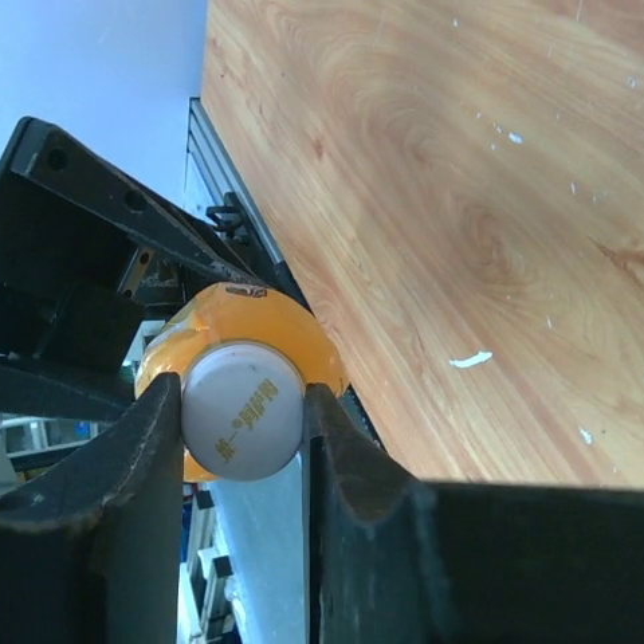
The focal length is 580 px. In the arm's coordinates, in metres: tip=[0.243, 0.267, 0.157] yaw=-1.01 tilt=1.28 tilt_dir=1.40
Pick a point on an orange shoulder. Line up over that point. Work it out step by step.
Orange shoulder: at (306, 336)
Going straight down, the gripper lands at: (639, 339)
Error right in the image ≈ -0.005 m
Error up in the image ≈ 0.011 m
Image right, in the arm's axes = (cos(yaw), sin(yaw)) = (cos(-1.01), sin(-1.01)) = (0.532, -0.847)
Image up, in the arm's axes = (-sin(yaw), cos(yaw)) = (0.847, 0.532)
Move = error right × image right + error up × image up = -0.005 × (0.532, -0.847) + 0.011 × (0.847, 0.532) = (0.007, 0.010) m
Goal = tip + move = (0.243, 0.267) + (0.007, 0.010) = (0.250, 0.277) m
Distance to move = √(0.007² + 0.010²) = 0.012 m
Lined up already (within 0.02 m)? 0.012 < 0.02, so yes
